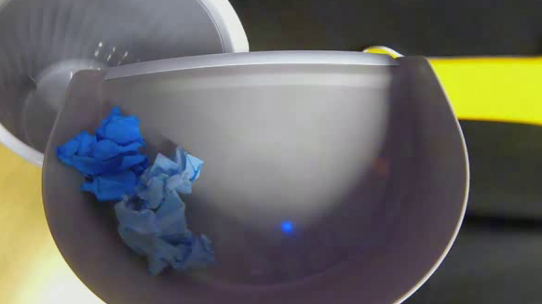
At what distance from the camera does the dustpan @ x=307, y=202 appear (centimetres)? 15.5 centimetres
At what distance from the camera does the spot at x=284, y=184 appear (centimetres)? 15.6 centimetres
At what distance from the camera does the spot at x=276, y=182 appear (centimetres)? 15.7 centimetres
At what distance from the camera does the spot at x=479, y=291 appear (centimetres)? 41.1 centimetres
